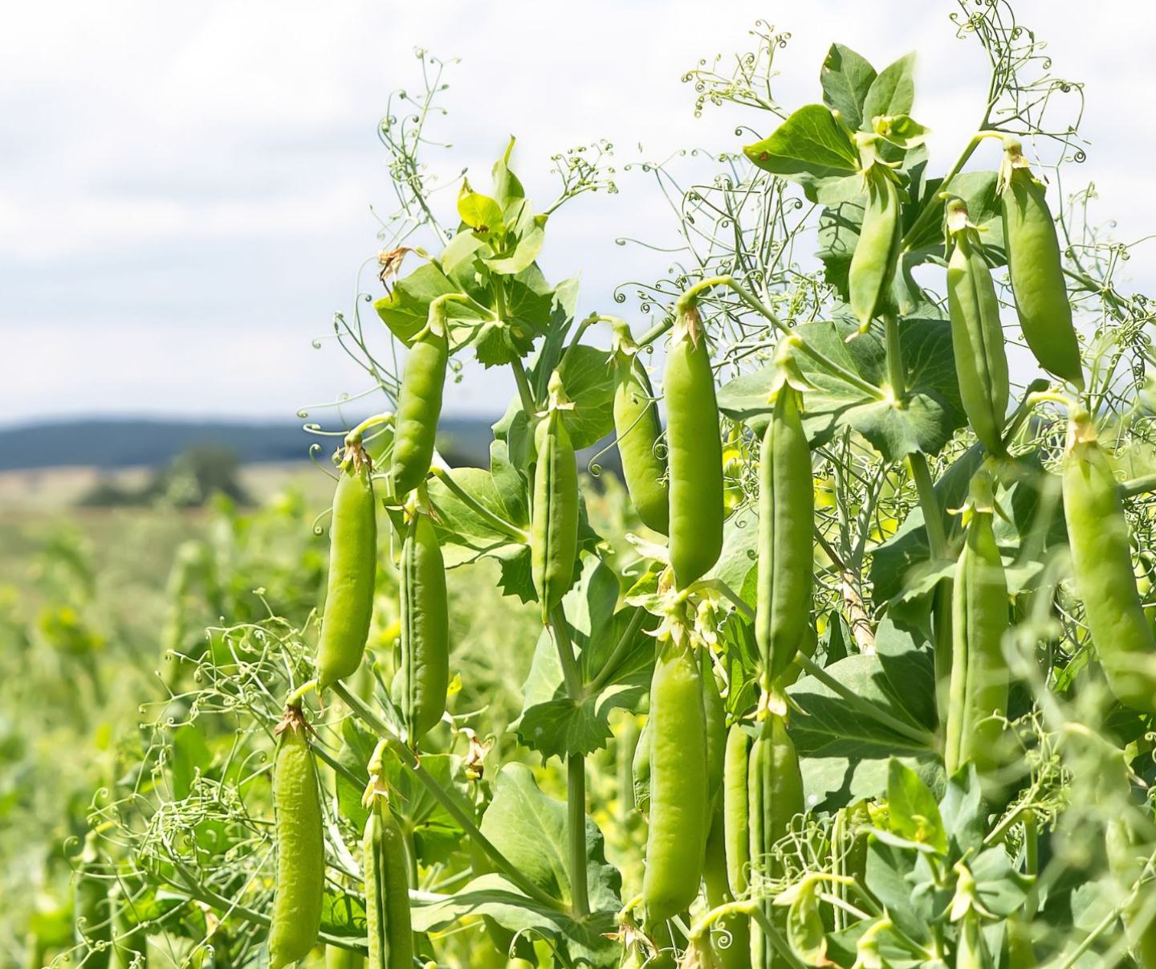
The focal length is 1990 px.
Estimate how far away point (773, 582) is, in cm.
55.9
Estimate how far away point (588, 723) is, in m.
0.68
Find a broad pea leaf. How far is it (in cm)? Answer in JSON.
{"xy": [858, 405], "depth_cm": 60.7}
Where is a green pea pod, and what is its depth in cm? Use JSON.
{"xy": [978, 643], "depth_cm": 54.9}
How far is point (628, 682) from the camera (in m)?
0.69
